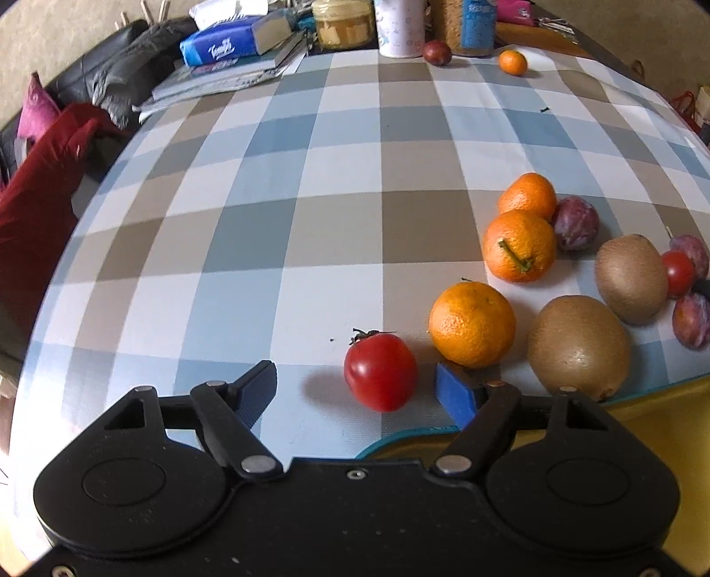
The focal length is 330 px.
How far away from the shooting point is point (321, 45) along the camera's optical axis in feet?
1.331

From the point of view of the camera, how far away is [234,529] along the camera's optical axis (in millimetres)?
42

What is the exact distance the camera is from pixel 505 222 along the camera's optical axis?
164 mm

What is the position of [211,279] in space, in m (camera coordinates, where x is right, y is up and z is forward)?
(-0.101, 0.007, 0.214)

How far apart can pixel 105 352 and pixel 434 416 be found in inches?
9.20

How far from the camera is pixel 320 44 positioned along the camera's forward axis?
1.339ft

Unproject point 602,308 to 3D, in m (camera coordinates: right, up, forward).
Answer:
(0.116, -0.009, 0.126)

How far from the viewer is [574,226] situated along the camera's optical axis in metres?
0.171

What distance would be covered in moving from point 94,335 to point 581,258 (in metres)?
0.369

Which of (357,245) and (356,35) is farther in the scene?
(356,35)

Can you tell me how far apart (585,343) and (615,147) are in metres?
0.277

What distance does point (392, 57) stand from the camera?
14.44 inches

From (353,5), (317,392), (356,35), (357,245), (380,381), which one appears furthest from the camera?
(356,35)

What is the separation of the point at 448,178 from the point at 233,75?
381 mm

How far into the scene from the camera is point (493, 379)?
15.9cm

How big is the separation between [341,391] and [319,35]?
494mm

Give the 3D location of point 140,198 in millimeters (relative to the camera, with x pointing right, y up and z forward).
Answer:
(-225, 94, 279)

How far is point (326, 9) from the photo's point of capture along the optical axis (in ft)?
1.125

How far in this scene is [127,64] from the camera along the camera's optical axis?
0.452m

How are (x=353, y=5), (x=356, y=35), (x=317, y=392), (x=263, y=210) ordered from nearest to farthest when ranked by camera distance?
1. (x=317, y=392)
2. (x=263, y=210)
3. (x=353, y=5)
4. (x=356, y=35)

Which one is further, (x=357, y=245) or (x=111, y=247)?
(x=111, y=247)

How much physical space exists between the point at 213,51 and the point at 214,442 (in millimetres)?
563

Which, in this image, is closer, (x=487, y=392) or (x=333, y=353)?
(x=487, y=392)
